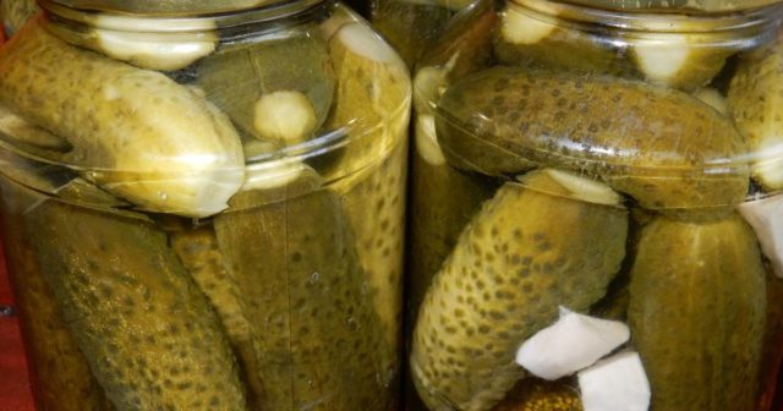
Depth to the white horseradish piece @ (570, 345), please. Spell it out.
thirty-eight centimetres
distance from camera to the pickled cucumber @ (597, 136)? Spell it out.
thirty-six centimetres
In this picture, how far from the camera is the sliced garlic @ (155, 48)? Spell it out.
thirty-six centimetres
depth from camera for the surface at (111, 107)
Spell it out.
thirty-five centimetres
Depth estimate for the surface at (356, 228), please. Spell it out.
thirty-nine centimetres
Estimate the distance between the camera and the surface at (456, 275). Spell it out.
thirty-nine centimetres
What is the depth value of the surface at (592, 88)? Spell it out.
thirty-six centimetres
